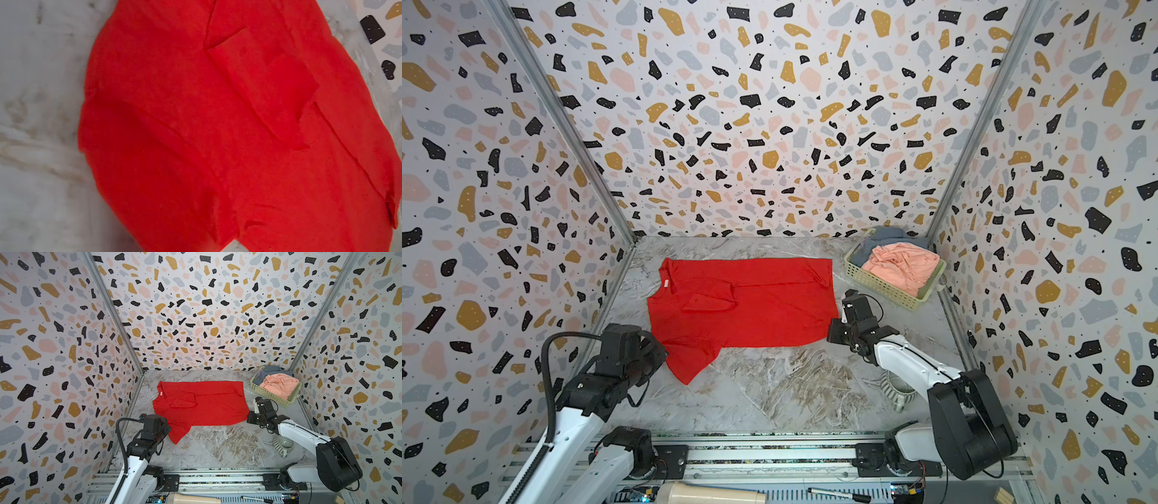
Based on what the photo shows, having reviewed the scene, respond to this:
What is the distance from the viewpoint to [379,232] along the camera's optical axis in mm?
444

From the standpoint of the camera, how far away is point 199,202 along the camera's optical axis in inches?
8.89

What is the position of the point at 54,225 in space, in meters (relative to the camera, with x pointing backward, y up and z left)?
(-0.170, -0.070, 0.111)

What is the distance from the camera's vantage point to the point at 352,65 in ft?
1.432

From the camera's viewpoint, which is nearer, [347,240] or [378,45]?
[347,240]

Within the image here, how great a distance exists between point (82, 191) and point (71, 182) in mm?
11

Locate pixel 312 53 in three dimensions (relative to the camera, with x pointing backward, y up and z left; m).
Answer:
(-0.378, 0.098, -0.164)

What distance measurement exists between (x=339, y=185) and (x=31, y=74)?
1.362ft

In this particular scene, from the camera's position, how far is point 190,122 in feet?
0.790

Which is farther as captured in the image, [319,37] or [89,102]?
[319,37]

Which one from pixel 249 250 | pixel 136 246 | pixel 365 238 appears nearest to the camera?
pixel 136 246

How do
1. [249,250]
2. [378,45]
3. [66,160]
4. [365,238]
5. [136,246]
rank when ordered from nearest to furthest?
[66,160], [136,246], [249,250], [365,238], [378,45]

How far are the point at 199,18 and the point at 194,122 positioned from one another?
0.103 m

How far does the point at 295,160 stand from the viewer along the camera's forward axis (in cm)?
33.0

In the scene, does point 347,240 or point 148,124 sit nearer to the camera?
point 148,124

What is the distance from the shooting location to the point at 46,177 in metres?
0.172

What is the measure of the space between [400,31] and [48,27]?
60.5 centimetres

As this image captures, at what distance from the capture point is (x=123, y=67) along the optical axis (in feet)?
0.695

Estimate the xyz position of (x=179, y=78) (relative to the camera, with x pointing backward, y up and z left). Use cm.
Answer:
(-24.3, 4.2, 2.2)

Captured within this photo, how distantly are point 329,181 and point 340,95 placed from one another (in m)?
0.131

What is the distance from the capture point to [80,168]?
0.186 meters

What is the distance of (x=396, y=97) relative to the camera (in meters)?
0.563

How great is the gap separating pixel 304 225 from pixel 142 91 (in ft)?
0.876
